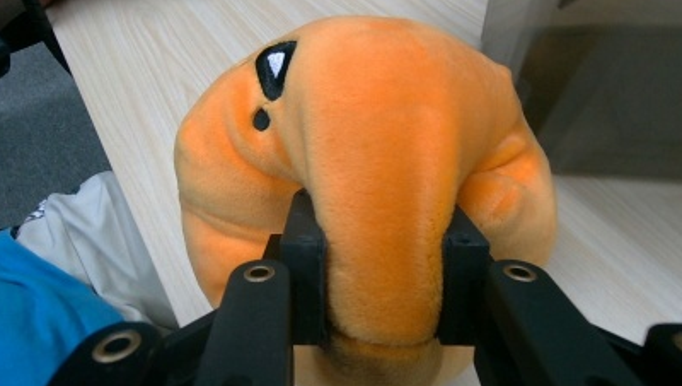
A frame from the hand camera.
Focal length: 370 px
So how far away from us is the orange plush pumpkin near (386, 156) in this picture? Use a full sentence. -> The scene depth at the orange plush pumpkin near (386, 156) is 3.0 in.
How far into the scene is the surface at (389, 134), counting from the camera? Use a full sentence. -> The camera is separated from the surface at (389, 134) by 3.0 in.
which one is more distant the surface at (237, 156) or the surface at (423, 320)
Use a full sentence. -> Depth comparison of the surface at (237, 156) and the surface at (423, 320): the farther is the surface at (237, 156).
How much distance separates the camera from the surface at (393, 374)? Use a full sentence. -> Relative to the camera, the surface at (393, 374) sits at a depth of 3.1 in.
